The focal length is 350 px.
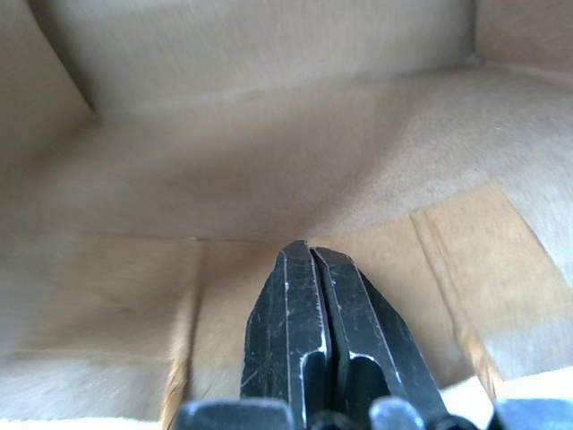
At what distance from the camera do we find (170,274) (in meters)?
0.12

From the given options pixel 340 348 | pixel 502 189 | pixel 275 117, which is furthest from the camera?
pixel 275 117

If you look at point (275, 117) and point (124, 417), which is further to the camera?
point (275, 117)

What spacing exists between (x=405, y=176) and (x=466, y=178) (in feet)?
0.07

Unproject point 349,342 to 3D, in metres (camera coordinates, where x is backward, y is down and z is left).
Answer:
(-0.063, 0.023, -0.012)

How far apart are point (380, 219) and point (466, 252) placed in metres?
0.03

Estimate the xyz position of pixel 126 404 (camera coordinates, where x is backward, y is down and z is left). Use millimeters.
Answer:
(-87, 47, 39)

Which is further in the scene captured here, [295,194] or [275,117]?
[275,117]

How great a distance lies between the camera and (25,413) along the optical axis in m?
0.09

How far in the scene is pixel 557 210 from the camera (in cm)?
10.6

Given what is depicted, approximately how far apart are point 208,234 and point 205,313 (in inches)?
1.41

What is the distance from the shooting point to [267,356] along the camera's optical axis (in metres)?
0.06

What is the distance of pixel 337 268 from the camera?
78 millimetres

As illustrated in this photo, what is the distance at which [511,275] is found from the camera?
9.5cm

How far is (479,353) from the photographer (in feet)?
0.28

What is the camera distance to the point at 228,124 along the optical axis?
8.19 inches

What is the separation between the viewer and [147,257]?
0.414 ft

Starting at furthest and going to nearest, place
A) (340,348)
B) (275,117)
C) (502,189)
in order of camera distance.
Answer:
(275,117) > (502,189) > (340,348)

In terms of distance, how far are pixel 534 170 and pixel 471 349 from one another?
72 millimetres

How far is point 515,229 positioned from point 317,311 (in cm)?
7.6

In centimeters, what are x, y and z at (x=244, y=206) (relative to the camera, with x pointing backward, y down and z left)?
(-14.3, -0.3, 1.5)

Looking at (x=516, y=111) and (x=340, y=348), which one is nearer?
(x=340, y=348)

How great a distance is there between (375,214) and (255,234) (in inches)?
1.71
